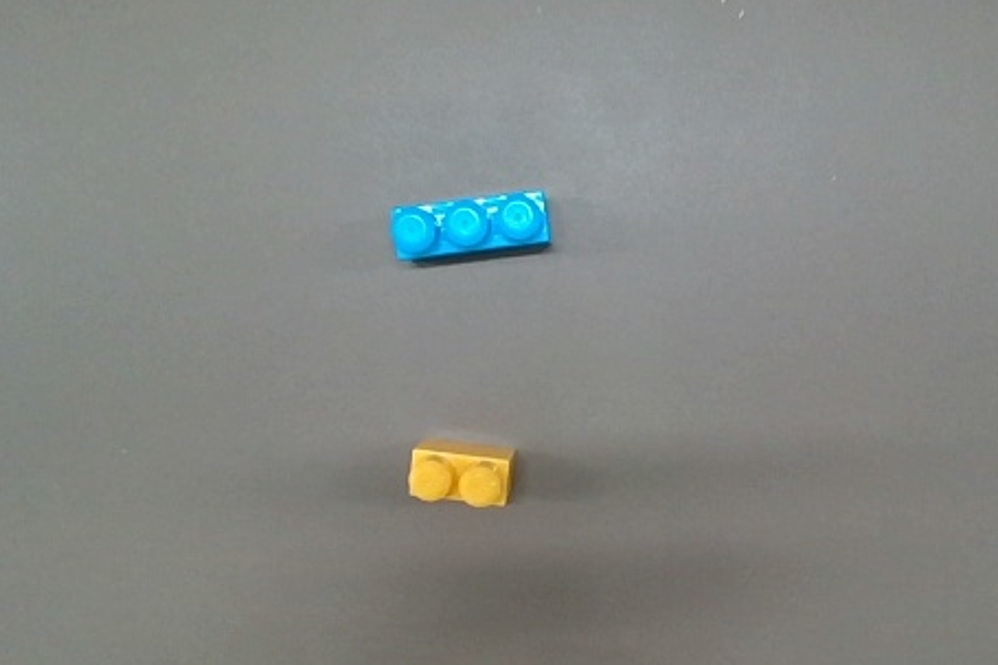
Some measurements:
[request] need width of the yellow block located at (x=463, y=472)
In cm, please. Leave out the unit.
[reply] 3.6
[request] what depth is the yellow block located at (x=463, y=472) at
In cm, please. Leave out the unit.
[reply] 54.1
